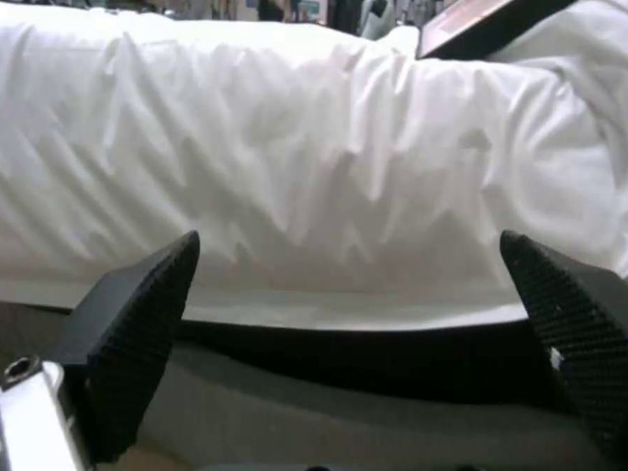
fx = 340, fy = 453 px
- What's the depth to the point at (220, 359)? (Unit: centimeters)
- 55.9 centimeters
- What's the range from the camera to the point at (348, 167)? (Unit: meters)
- 0.366 meters
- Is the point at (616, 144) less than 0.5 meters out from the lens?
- yes
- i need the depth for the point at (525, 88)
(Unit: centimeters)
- 36.5 centimeters
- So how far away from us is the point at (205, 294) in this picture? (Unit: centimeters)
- 44.7 centimeters
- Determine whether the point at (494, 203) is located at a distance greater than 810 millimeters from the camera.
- no
